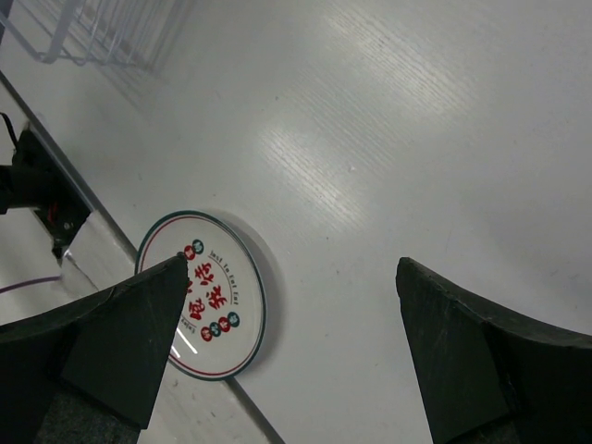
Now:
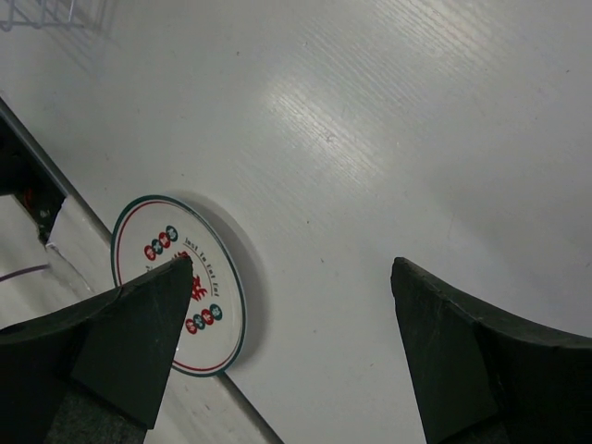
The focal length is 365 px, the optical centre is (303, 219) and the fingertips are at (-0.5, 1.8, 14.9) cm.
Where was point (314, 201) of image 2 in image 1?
[333, 220]
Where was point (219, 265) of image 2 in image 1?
[242, 276]
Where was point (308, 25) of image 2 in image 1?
[338, 81]
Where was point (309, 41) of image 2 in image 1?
[338, 93]
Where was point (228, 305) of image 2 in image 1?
[246, 313]
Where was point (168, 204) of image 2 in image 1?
[199, 219]
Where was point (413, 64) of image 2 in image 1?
[421, 117]
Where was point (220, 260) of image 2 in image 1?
[245, 271]
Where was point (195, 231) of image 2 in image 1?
[222, 245]
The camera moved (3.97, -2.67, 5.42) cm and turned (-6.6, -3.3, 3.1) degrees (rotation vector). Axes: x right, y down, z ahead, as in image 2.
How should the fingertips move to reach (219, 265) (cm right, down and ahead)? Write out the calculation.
Match in image 1: (242, 276)
Lens distortion: small
Corrected for the turn = (242, 276) rotated by (6.6, 3.3, -3.1) degrees = (266, 236)
Parallax in x = 266 - 219 = 47 px
Pixels from centre = 266 - 303 = -37 px
Depth = (focal length × move right - pixels from centre × move ahead) / parallax = (365 × 3.97 - (-37) × 5.42) / 47 = (1449.05 - (-200.54)) / 47 = 1649.59 / 47 = 35.1 cm
Right of the camera = (x - centre x) × depth / focal length = (219 - 303) × 35.1 / 365 = -8.1 cm
Down from the camera = (y - centre y) × depth / focal length = (265 - 219) × 35.1 / 365 = 4.4 cm
From the fingertips = (right, down, depth) - fingertips = (-8.1, 4.4, 35.1) - (-0.5, 1.8, 14.9) = (-7.6, 2.6, 20.2) cm
Would the fingertips close on that exact spot? no
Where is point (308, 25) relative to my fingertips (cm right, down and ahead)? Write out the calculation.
Match in image 1: (338, 81)
Lens distortion: small
Corrected for the turn = (338, 81) rotated by (6.6, 3.3, -3.1) degrees = (353, 27)
Parallax in x = 353 - 308 = 45 px
Pixels from centre = 353 - 303 = 50 px
Depth = (focal length × move right - pixels from centre × move ahead) / parallax = (365 × 3.97 - 50 × 5.42) / 45 = (1449.05 - 271) / 45 = 1178.05 / 45 = 26.2 cm
Right of the camera ≈ 0.4 cm
Down from the camera ≈ -14.1 cm
From the fingertips = (right, down, depth) - fingertips = (0.4, -14.1, 26.2) - (-0.5, 1.8, 14.9) = (0.9, -15.9, 11.3) cm
Would the fingertips close on that exact spot? no
